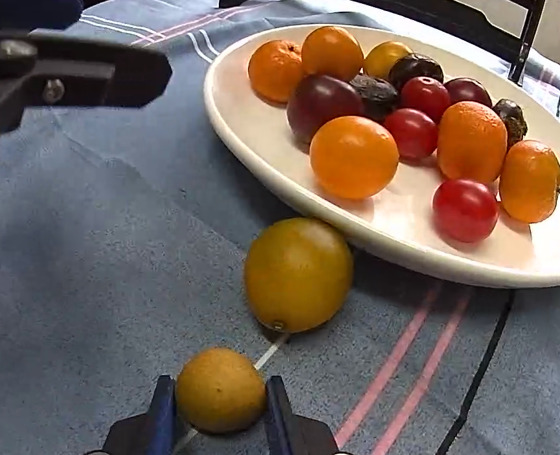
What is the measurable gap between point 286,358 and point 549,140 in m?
0.250

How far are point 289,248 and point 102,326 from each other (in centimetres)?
7.3

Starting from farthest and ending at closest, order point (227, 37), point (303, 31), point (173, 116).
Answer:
point (227, 37), point (303, 31), point (173, 116)

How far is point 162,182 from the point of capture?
187 mm

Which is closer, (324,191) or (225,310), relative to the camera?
(225,310)

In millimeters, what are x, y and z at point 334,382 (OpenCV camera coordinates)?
(20, 52, 128)

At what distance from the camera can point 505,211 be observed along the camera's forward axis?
19.3 centimetres

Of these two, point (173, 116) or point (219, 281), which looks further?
point (173, 116)

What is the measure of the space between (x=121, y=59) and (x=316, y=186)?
0.114 m

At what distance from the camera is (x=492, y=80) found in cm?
27.7

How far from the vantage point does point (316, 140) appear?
0.173 metres

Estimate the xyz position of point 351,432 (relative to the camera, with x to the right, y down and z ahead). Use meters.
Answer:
(0.025, 0.065, 0.116)

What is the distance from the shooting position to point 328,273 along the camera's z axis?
12.6 centimetres

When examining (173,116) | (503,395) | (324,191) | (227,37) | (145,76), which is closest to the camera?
(145,76)

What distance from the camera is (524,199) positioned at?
0.171 metres

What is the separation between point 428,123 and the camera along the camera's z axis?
0.200 metres

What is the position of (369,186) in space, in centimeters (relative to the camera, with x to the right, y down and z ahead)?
(3.8, -1.8, 16.7)

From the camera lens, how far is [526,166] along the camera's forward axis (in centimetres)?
17.0

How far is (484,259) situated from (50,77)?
17.6 centimetres

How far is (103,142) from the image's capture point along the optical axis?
208 mm

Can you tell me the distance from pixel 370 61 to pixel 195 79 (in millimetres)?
124

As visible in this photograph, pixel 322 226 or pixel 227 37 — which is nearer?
pixel 322 226

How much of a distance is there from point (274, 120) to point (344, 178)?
0.078 m
